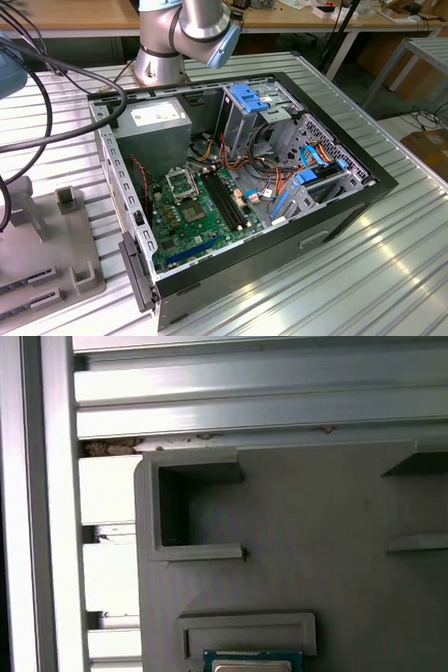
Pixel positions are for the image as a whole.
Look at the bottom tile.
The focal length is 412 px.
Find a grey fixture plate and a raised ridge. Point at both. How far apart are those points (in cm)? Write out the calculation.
Grey fixture plate: pixel (362, 575), depth ≈ 17.8 cm
Raised ridge: pixel (248, 635), depth ≈ 17.1 cm
Gap across the image ≈ 5.6 cm
Depth gap = 17.8 - 17.1 = 0.7 cm
Distance = √(gap across the image² + depth gap²) = √(5.6² + 0.7²) = 5.6 cm
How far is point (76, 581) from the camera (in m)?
0.191
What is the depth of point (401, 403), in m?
0.185
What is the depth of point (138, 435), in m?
0.190
